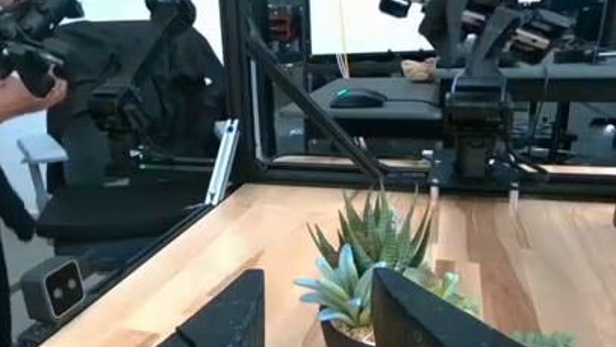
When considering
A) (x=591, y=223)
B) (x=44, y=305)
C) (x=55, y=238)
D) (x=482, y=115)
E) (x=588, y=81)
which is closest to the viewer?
(x=44, y=305)

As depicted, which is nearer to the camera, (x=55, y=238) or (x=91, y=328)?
(x=91, y=328)

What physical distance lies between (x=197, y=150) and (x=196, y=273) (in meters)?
1.188

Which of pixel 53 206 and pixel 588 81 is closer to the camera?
pixel 588 81

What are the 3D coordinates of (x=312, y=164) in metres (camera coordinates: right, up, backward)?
(0.006, 0.014, -0.836)

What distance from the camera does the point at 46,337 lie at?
405mm

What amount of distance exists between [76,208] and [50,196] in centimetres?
17.3

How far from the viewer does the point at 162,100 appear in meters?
1.576

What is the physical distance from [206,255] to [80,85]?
120.4cm

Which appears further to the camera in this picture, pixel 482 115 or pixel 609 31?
pixel 609 31

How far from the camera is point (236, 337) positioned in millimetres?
69

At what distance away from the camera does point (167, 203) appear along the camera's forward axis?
1400 millimetres

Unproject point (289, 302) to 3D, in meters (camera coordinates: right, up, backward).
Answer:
(-0.018, -0.123, -0.461)

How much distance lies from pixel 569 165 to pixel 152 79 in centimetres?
121.1

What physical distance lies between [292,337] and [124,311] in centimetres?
16.5

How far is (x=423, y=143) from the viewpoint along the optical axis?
3.511ft

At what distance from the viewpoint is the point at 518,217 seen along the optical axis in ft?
2.133

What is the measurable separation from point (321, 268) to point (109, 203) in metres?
1.238

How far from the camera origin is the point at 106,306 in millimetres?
455

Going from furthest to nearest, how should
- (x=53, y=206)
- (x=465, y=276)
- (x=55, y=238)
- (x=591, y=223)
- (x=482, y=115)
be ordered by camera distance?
1. (x=53, y=206)
2. (x=55, y=238)
3. (x=482, y=115)
4. (x=591, y=223)
5. (x=465, y=276)

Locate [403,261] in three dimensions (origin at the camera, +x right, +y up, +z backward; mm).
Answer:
(67, -63, -351)

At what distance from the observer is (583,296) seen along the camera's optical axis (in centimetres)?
46.3

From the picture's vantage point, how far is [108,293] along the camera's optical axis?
0.480 m
